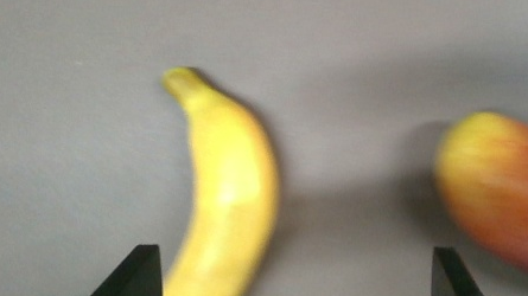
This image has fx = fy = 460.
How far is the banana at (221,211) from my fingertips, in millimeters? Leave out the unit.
65

